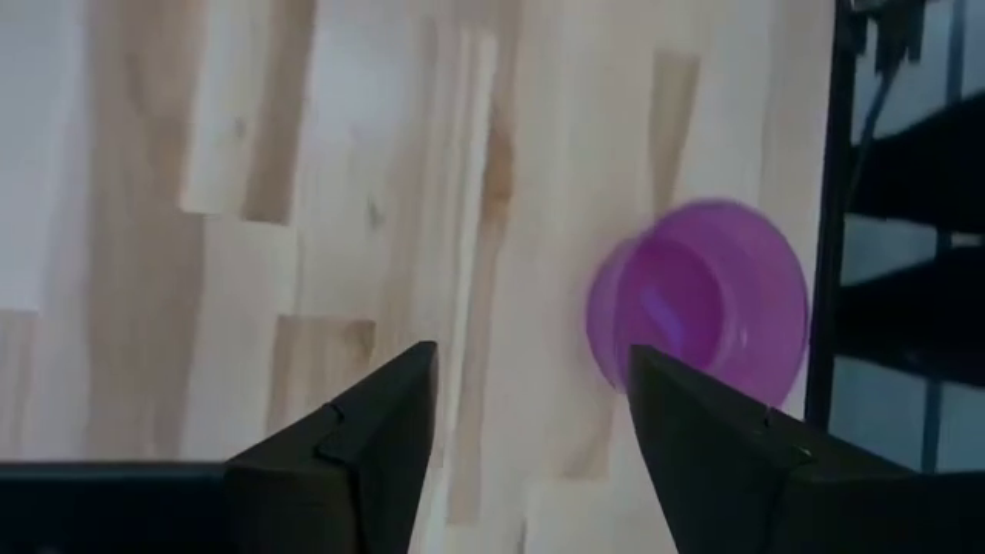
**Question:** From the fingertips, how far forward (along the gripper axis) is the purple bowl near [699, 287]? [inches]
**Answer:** 6.9 in.

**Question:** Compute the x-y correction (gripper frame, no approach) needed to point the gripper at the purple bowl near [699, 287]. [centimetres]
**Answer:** The gripper should go 10.8 cm to the right and 4.7 cm down.

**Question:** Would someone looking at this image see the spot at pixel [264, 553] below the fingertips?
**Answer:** Yes.

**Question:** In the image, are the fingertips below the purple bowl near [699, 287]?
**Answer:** Yes.

